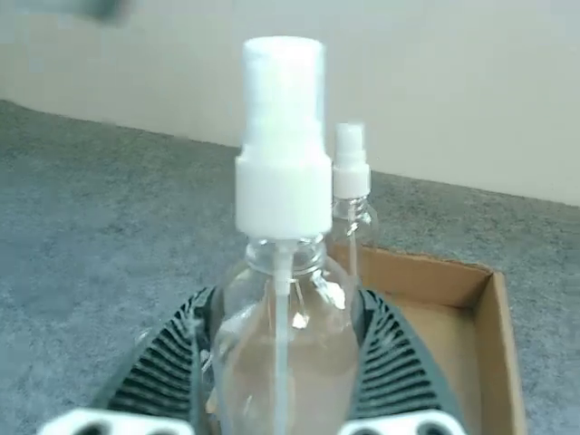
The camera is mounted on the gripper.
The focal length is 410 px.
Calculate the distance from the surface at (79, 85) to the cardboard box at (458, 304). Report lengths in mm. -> around 560 millimeters
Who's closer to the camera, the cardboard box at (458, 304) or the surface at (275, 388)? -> the surface at (275, 388)
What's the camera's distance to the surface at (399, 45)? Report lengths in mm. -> around 410 millimeters
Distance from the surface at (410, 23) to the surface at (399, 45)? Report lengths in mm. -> around 22 millimeters
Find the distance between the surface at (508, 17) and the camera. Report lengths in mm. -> around 367 millimeters
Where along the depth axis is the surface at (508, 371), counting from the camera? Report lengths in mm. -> around 224 millimeters
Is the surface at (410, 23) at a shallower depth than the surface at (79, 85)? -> yes
